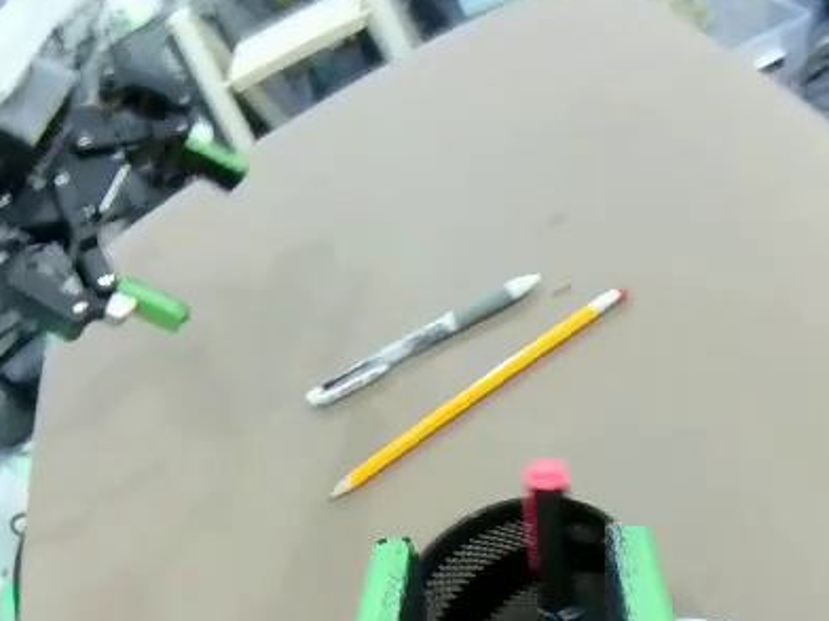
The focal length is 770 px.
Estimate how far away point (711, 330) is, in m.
0.36
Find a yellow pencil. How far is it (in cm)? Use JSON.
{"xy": [576, 322], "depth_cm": 38.2}
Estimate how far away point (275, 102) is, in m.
1.87
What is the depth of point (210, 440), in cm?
44.3
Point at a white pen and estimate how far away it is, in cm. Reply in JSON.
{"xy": [434, 332], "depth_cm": 41.4}
